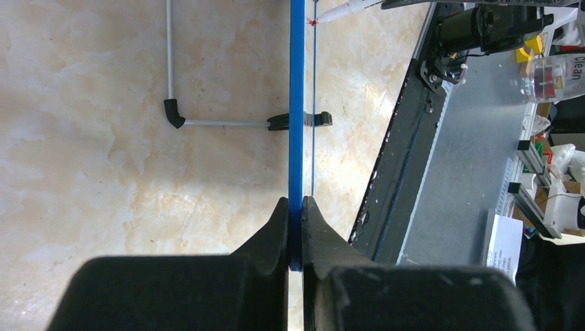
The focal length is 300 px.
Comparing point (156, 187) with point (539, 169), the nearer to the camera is point (156, 187).
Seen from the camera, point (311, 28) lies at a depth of 14 in.
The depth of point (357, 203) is 17 in.
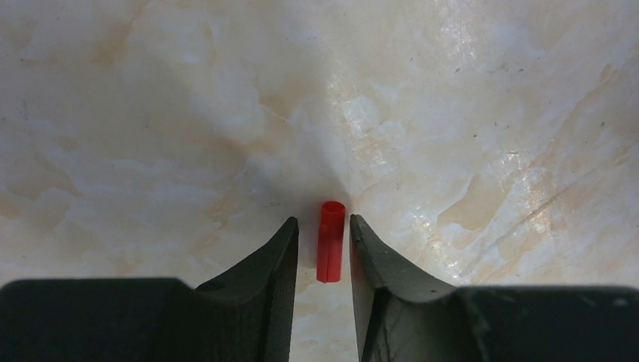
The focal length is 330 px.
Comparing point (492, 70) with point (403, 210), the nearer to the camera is point (492, 70).
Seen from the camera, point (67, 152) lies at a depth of 5 in.
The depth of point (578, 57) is 5 in.
